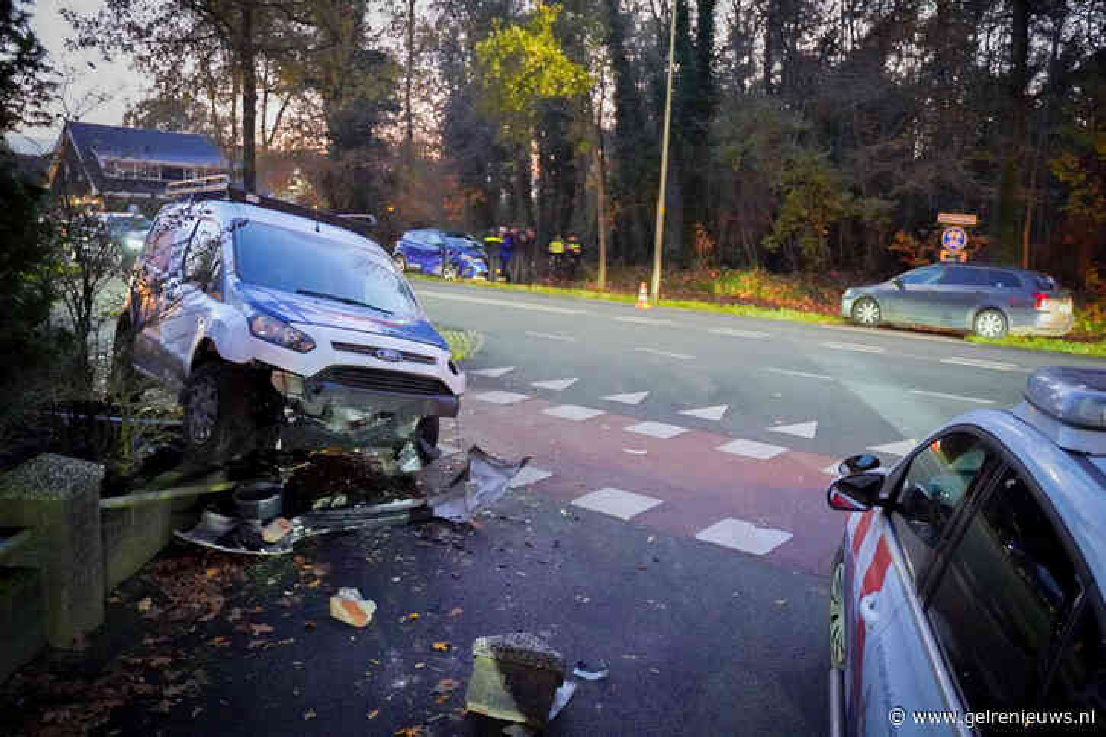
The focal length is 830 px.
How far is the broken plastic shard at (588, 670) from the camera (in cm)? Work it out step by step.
Edge pixels: (572, 668), (609, 675)
Actual span: about 17.4 cm
Span in pixels = sqrt((609 - 572)^2 + (675 - 668)^2) = 38 px
Distance = focal length * actual span / span in pixels = 830 * 17.4 / 38 = 380.1 cm
